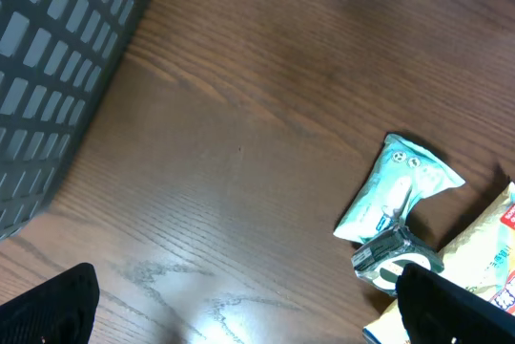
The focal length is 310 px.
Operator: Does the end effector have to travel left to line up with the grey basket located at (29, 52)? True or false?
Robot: True.
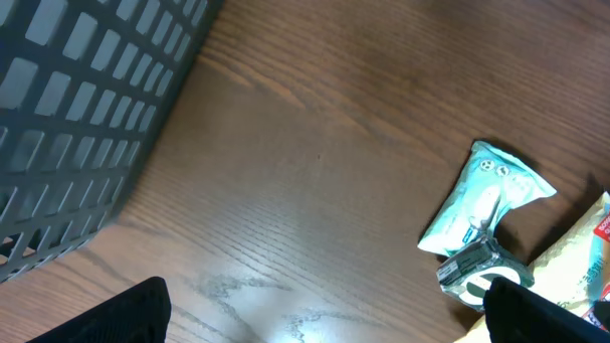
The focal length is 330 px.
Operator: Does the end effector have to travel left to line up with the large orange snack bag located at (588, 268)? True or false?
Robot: False.
